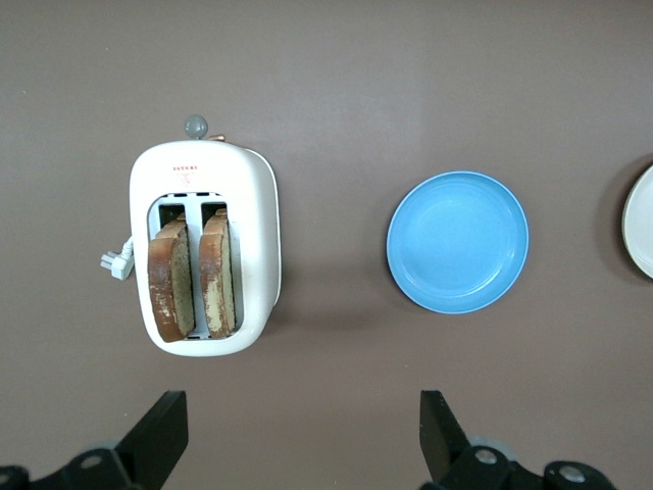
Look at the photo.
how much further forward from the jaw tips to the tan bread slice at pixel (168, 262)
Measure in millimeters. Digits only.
176
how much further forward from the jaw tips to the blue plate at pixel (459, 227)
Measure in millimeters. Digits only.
400
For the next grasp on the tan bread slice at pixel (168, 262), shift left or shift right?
left
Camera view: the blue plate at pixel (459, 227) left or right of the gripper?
right
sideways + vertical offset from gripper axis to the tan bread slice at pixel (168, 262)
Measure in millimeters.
left 127 and up 35
